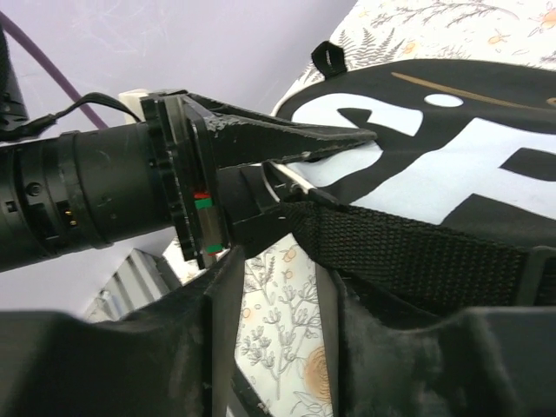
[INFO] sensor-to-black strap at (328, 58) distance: 23.9 centimetres
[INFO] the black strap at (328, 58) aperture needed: 2.3 centimetres
